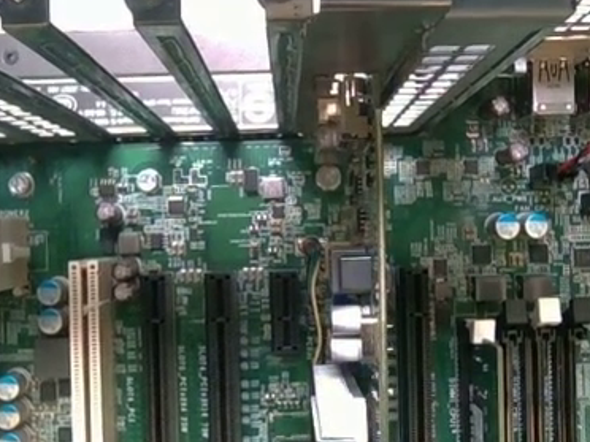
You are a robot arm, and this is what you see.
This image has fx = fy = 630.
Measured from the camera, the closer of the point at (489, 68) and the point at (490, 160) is the point at (489, 68).
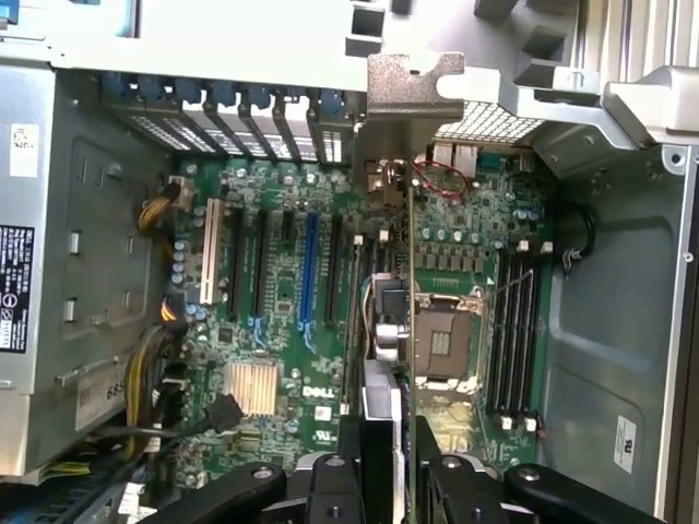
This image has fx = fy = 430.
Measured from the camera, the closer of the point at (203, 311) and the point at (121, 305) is the point at (121, 305).
